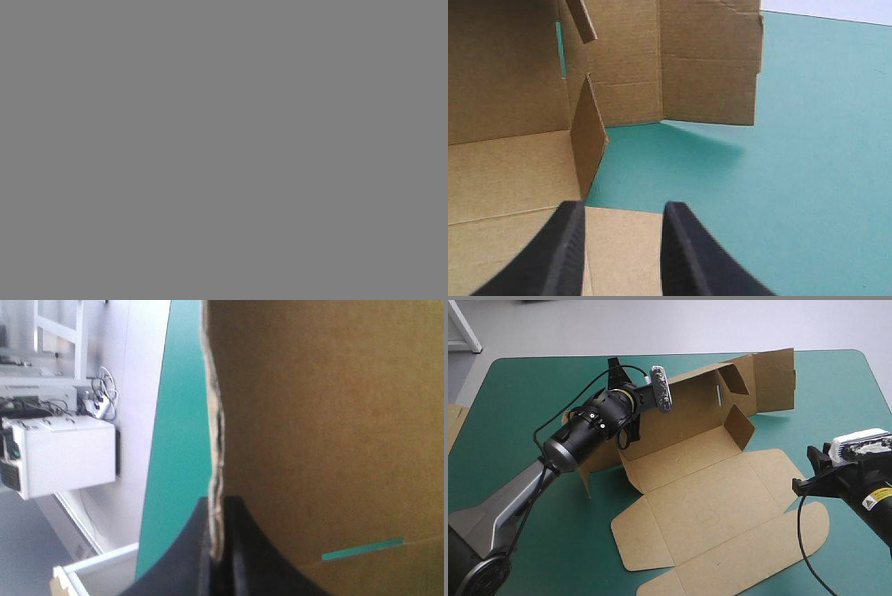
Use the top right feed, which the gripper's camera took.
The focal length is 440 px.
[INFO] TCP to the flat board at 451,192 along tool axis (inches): 10.6
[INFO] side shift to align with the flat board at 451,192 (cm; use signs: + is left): 16.2
